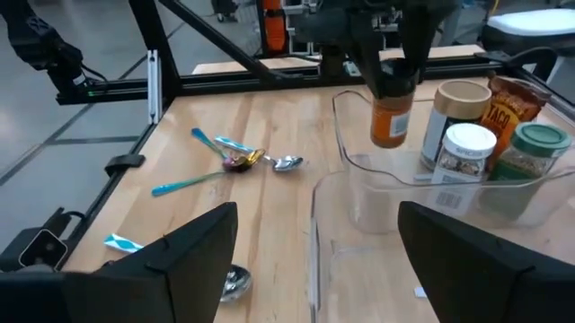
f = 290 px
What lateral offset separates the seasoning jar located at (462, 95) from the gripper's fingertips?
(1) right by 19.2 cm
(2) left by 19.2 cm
(1)

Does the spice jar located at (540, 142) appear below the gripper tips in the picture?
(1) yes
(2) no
(2)

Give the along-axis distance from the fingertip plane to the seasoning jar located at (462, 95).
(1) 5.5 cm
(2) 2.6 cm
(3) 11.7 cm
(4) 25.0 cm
(4)

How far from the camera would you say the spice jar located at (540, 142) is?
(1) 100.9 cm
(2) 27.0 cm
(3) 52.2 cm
(2)

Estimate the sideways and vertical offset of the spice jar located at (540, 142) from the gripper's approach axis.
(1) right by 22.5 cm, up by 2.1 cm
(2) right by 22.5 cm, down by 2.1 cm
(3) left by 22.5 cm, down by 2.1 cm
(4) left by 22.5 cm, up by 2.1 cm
(2)

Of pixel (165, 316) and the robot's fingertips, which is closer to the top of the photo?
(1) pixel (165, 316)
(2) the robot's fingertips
(2)

